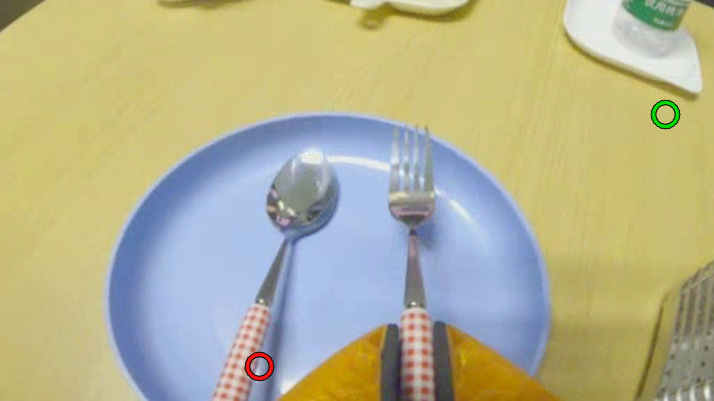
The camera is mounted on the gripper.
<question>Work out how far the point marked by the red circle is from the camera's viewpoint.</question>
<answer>Looks like 0.202m.</answer>
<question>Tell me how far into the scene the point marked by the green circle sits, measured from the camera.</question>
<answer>0.298m, roughly.</answer>
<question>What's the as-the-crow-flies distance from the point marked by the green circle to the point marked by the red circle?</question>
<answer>It's about 0.351m.</answer>
